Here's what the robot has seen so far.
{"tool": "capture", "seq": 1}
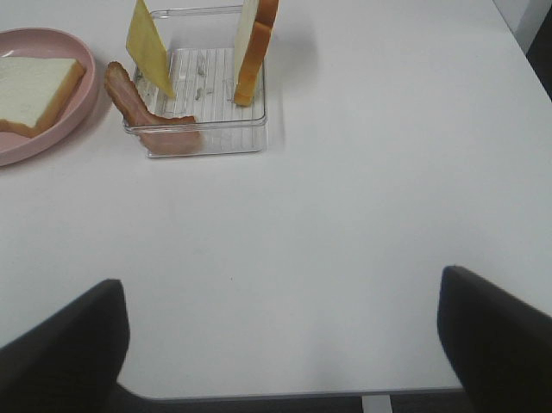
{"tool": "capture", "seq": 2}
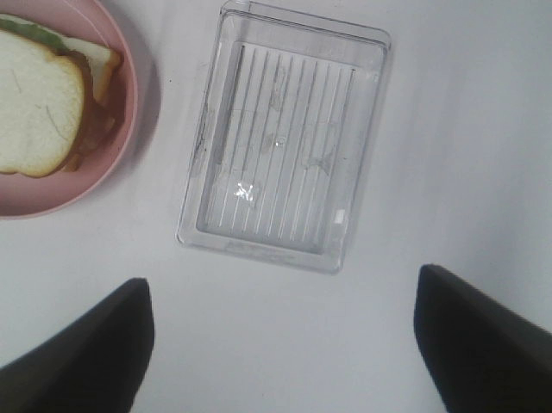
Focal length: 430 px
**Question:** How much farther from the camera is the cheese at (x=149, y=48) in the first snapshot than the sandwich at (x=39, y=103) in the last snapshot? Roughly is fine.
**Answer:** 6 inches

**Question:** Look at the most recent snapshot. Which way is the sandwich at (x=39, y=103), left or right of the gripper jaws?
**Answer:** left

